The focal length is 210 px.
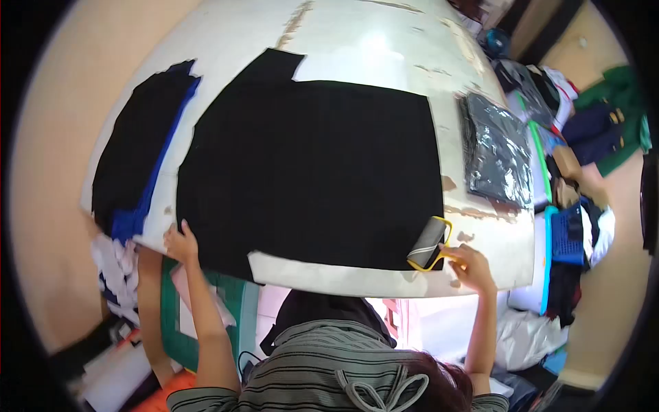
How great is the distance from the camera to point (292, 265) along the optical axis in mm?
436

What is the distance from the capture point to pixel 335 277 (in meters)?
0.431

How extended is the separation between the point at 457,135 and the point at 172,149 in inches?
34.06

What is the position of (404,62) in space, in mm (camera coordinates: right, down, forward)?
(259, -513, 627)

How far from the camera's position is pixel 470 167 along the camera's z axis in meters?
0.486

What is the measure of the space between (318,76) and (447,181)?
48.5 cm

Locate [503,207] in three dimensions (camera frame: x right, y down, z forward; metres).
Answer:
(0.517, 0.016, 0.495)

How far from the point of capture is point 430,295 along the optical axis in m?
0.436

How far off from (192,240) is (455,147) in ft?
2.412

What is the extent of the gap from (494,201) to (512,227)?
10.7cm

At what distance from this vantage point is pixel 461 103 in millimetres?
550

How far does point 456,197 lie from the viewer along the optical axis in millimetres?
493

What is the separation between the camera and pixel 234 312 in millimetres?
724

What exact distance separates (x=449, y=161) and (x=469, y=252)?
286 millimetres

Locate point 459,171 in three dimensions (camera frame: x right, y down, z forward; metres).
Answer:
(0.345, -0.086, 0.508)

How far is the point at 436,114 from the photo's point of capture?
1.828 feet

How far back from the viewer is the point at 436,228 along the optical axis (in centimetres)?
39.5
